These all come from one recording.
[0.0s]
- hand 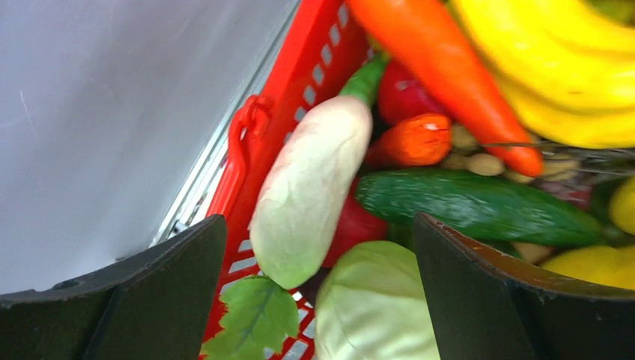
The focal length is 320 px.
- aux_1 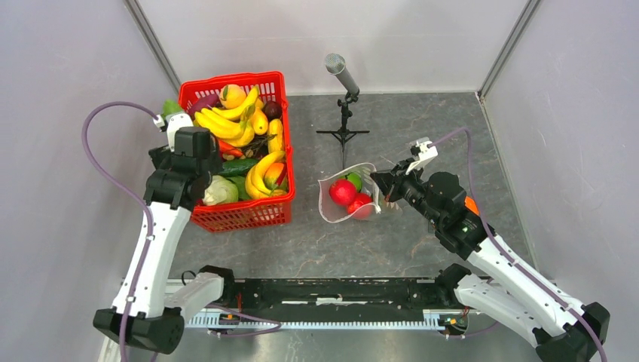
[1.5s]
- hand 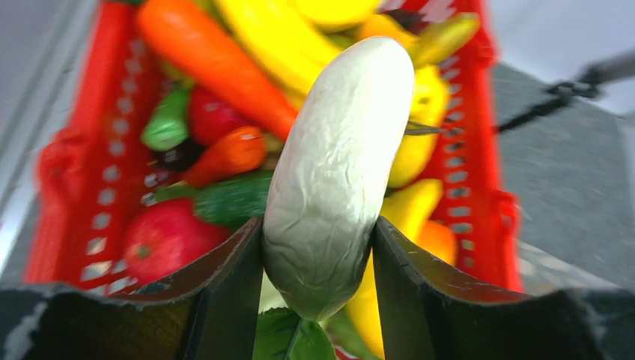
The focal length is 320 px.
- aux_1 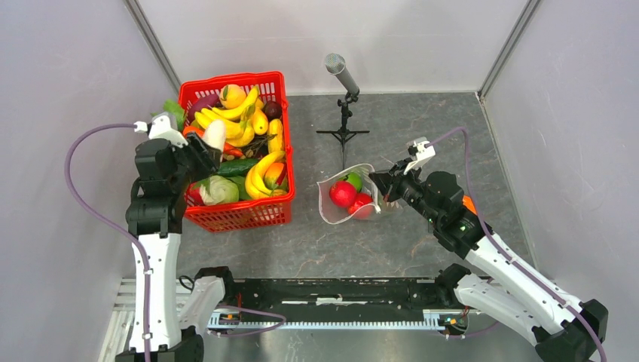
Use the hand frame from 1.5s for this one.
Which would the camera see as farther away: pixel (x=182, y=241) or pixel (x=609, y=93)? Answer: pixel (x=609, y=93)
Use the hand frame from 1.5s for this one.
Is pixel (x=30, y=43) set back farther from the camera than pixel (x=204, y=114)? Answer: yep
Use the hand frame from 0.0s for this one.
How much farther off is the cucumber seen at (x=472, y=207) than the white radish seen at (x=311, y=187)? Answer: 0.031 m
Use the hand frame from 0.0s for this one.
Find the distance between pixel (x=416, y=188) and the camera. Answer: 0.210 m
